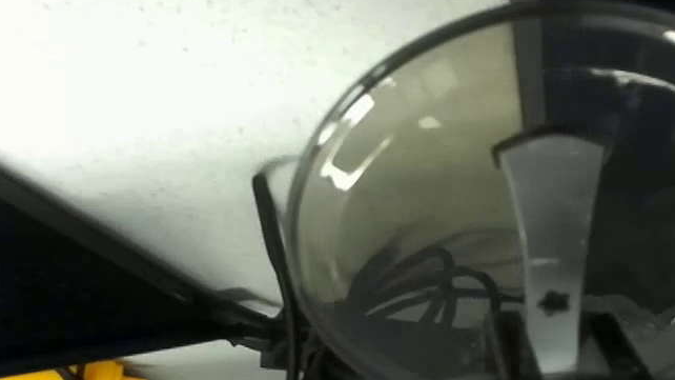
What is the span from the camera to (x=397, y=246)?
18.1cm

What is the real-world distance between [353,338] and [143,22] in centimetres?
15.7

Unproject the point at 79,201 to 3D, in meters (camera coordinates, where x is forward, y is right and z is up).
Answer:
(0.413, -0.133, -0.007)

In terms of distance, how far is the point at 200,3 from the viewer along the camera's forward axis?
28.1 cm

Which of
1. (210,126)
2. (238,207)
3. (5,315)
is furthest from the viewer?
(5,315)

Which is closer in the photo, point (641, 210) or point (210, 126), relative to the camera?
point (641, 210)

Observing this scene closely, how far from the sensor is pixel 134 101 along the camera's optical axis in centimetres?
33.6

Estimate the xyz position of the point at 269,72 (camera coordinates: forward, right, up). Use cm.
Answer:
(31.4, -2.6, 4.6)

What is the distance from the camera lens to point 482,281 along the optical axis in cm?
18.1

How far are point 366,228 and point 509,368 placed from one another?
0.055 meters

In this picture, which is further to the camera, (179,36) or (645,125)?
(179,36)

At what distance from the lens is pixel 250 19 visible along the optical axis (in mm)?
288

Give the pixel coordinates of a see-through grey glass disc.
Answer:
(413,190)

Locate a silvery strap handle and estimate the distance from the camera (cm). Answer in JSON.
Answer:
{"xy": [558, 199], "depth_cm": 15.9}

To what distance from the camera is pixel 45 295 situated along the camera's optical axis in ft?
1.491

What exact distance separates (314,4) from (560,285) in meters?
0.156

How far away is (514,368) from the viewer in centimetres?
13.5

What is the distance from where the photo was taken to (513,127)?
0.540 ft

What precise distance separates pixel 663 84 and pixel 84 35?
0.712 ft
